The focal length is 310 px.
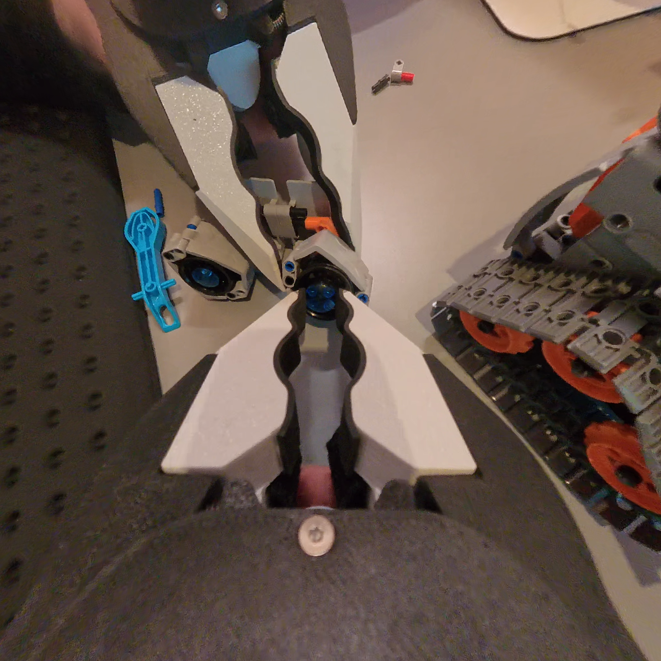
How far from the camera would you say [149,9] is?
0.11 m

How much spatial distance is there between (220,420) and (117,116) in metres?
0.33

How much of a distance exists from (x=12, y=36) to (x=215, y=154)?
201 millimetres

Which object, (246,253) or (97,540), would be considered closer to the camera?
(97,540)

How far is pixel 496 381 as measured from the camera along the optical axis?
6.58 inches

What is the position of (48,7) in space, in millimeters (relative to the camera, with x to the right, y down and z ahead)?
(-169, -194, 173)

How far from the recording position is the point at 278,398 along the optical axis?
0.258ft

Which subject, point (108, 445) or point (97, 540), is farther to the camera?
point (108, 445)

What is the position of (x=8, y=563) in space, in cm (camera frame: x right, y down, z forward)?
(-15.3, 11.0, 14.4)

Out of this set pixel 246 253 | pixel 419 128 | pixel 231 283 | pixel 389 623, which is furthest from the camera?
pixel 419 128

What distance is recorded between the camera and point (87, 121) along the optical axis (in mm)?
239

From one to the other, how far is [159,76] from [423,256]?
159 millimetres

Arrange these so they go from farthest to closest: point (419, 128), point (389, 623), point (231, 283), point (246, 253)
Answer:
1. point (419, 128)
2. point (231, 283)
3. point (246, 253)
4. point (389, 623)

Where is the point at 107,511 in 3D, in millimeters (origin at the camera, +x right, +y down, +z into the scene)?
(-41, 32, 55)

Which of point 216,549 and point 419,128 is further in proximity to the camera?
point 419,128

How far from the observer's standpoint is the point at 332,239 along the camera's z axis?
0.15 meters

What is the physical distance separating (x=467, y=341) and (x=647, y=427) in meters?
0.09

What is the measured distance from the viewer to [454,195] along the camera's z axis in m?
0.21

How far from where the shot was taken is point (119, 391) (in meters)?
0.17

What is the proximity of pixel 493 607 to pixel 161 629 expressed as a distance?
4.5 centimetres

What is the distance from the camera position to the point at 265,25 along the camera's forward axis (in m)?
0.12

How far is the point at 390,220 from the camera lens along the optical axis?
207 mm

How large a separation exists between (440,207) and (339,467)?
0.17 meters
